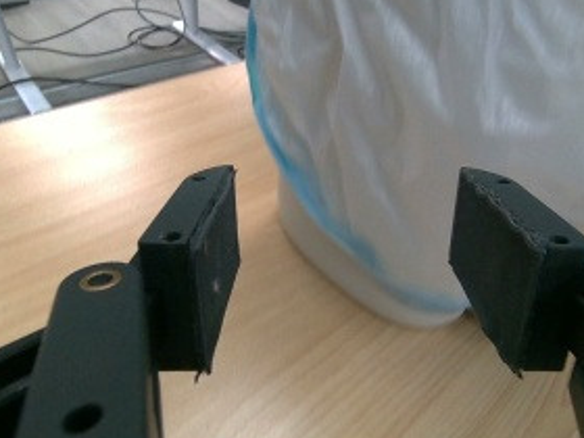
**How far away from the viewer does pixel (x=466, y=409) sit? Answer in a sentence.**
In camera coordinates, pixel (x=466, y=409) has a depth of 274 millimeters.

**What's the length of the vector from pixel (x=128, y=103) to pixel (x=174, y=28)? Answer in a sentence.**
A string stretched from pixel (x=128, y=103) to pixel (x=174, y=28) would measure 1821 millimeters.

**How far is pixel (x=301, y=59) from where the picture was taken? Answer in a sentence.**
The camera is separated from pixel (x=301, y=59) by 228 millimeters.

